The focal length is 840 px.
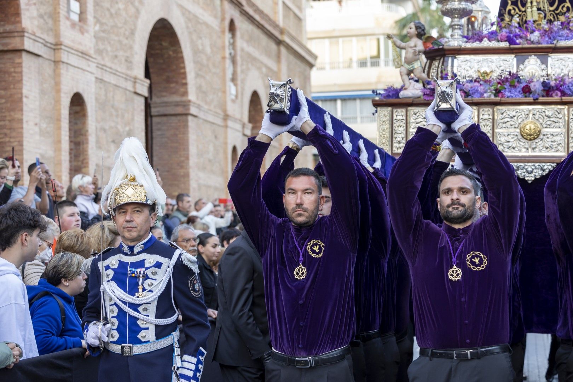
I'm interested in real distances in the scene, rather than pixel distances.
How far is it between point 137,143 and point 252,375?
6.26ft

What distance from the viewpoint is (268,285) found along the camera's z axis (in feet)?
16.3

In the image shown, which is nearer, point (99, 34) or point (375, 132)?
point (99, 34)

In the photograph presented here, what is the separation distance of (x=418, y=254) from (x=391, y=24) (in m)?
46.0

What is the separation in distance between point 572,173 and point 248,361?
2467mm

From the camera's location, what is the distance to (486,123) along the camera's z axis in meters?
8.44

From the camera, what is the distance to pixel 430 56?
9.23 m

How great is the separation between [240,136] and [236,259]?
19.6 m

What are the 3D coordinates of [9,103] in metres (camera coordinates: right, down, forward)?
(-4.44, -1.39, 13.46)

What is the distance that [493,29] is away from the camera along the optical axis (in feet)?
30.5

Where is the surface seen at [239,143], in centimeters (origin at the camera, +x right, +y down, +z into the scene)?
(-141, -143, 2519)

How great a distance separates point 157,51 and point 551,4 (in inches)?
507

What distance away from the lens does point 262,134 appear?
16.1 ft

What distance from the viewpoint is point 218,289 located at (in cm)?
606

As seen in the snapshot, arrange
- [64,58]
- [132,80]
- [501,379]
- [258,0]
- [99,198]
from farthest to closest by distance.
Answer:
[258,0], [132,80], [64,58], [99,198], [501,379]

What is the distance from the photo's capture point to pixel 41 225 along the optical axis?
513cm

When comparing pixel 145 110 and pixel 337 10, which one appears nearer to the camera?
pixel 145 110

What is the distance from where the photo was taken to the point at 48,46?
14438 millimetres

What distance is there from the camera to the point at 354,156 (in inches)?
264

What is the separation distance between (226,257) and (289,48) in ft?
87.1

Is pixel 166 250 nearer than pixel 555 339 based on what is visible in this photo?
Yes

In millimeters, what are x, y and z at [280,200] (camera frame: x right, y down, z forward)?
(-40, 64, 5738)

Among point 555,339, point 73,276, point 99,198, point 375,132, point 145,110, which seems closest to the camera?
point 73,276
